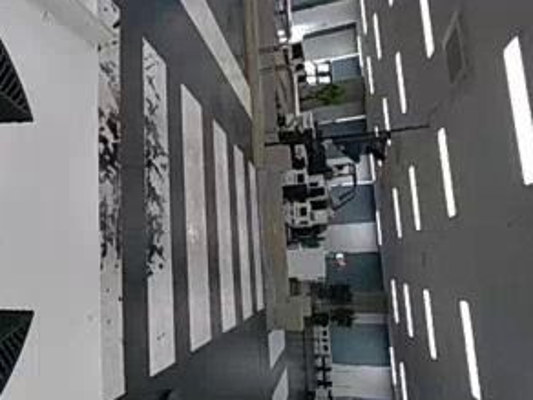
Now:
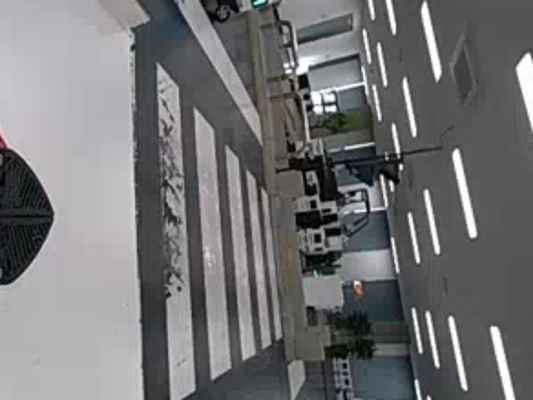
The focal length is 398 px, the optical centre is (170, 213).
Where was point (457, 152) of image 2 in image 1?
[442, 131]
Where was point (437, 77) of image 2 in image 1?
[429, 53]
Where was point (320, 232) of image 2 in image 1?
[306, 206]
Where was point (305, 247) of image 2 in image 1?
[291, 220]
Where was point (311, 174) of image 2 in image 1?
[300, 147]
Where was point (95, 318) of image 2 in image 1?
[55, 336]
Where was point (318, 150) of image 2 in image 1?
[308, 124]
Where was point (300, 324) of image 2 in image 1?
[282, 295]
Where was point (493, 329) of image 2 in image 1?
[463, 303]
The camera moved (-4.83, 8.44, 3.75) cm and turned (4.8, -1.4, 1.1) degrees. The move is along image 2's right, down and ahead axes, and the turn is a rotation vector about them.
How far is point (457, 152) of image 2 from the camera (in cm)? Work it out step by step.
Same point in image 1: (442, 131)
Lens distortion: small
Without the rotation = (442, 131) rotated by (-4.8, 1.4, -1.1) degrees = (451, 159)
Disparity in y = 159 - 152 = 7 px, too small to triangulate
Depth by eye ≈ 545.9 cm
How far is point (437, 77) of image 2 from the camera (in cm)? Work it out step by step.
Same point in image 1: (429, 53)
Lens distortion: small
Without the rotation = (429, 53) rotated by (-4.8, 1.4, -1.1) degrees = (432, 83)
Disparity in y = 83 - 77 = 6 px, too small to triangulate
Depth by eye ≈ 596.3 cm
